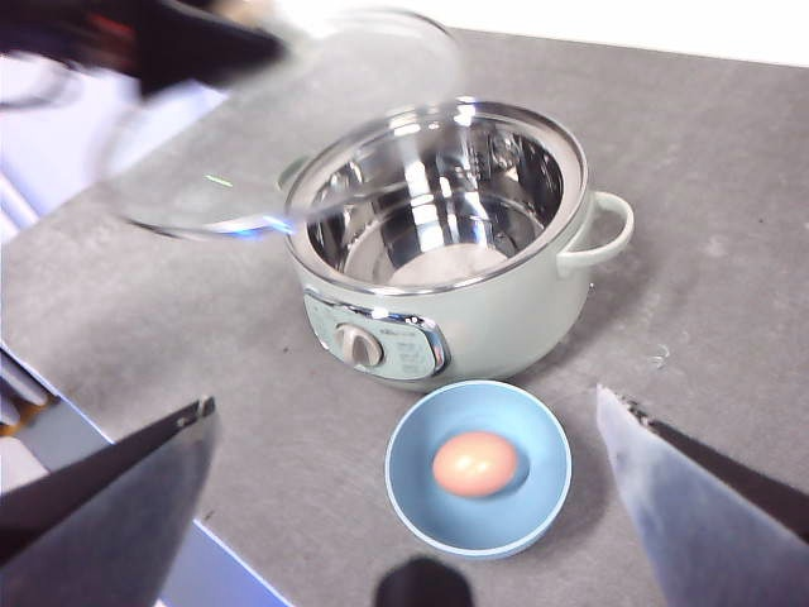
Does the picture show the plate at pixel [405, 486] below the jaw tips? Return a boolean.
True

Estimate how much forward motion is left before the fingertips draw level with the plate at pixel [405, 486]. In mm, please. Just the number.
200

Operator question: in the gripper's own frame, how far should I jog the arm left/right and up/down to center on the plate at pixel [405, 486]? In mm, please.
6 left and 184 down

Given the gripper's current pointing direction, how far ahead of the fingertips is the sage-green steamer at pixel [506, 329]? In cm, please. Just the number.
24.8

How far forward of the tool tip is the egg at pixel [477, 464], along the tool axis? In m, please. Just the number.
0.202

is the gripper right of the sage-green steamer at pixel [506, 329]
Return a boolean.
False

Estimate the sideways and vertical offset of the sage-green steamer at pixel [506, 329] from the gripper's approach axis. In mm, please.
65 right and 89 down

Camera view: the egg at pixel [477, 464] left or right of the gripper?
right

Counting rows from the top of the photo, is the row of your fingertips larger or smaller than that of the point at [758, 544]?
Smaller

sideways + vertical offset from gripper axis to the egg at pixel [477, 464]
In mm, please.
43 right and 168 down

